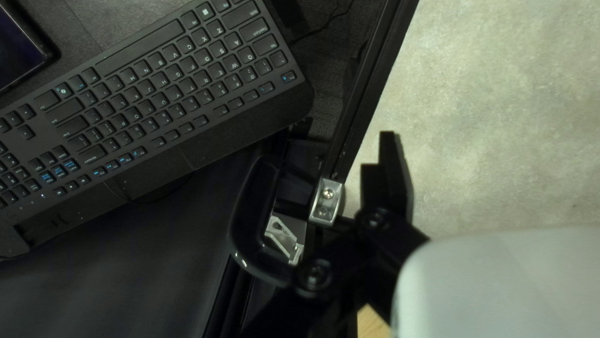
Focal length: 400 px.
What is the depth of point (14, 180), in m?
0.500
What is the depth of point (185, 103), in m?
0.458
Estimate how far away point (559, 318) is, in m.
0.064
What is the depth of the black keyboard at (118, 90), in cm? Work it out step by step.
Physical size ≈ 12.6 cm
Opposite edges: (99, 54), (154, 155)
Size in pixels = √((154 − 99)² + (155 − 54)²) = 115 px
Depth = focal length × physical size ÷ size in pixels = 400 × 12.6 ÷ 115 = 43.8 cm
